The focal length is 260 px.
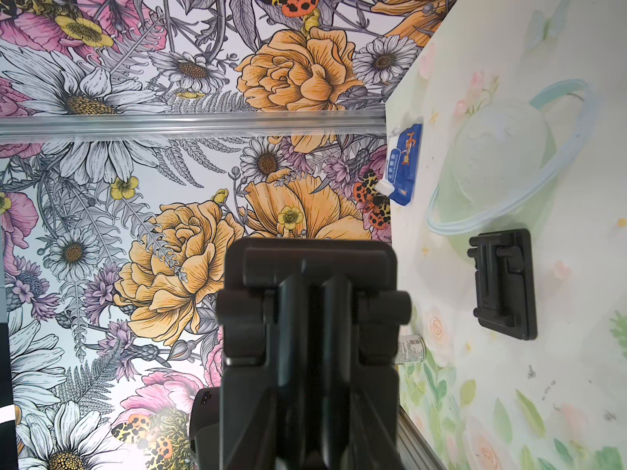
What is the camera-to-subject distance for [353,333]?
3.63 inches

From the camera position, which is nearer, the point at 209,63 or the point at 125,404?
the point at 209,63

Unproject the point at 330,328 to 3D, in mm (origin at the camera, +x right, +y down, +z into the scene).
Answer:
(5, 29, 85)

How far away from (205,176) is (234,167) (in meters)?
0.077

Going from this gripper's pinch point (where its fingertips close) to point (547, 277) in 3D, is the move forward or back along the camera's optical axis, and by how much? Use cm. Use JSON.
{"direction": "forward", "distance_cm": 17.5}

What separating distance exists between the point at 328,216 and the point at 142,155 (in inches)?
19.31

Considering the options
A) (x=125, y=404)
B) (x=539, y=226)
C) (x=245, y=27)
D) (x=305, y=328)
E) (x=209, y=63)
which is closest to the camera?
(x=305, y=328)

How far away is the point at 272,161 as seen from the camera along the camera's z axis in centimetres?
69.0

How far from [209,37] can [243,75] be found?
3.80 inches

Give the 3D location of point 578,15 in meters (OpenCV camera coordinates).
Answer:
(0.229, -0.177, 0.236)

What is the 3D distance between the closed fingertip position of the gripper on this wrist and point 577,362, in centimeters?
29.3

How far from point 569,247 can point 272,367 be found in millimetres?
300

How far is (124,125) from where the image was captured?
25.24 inches

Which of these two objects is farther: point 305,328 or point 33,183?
point 33,183

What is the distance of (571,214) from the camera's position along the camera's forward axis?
9.60 inches

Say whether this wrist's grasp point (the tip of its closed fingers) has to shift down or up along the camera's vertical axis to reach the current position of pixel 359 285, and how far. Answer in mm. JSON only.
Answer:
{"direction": "up", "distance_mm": 38}

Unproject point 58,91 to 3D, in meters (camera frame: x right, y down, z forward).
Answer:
(-0.503, -0.265, 0.528)

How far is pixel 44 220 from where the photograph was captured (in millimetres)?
638

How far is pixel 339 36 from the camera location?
0.442 metres

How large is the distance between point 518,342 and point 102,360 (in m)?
0.847

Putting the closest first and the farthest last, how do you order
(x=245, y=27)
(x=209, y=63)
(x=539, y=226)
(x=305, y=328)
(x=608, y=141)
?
(x=305, y=328)
(x=608, y=141)
(x=539, y=226)
(x=245, y=27)
(x=209, y=63)

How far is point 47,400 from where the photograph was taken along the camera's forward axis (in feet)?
2.034

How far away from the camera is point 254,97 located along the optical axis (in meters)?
0.594

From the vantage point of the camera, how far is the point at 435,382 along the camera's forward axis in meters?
0.479

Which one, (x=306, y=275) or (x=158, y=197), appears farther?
(x=158, y=197)

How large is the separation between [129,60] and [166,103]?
5.09 inches

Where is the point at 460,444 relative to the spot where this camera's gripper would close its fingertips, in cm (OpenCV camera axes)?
(23.8, 26.3, 32.2)
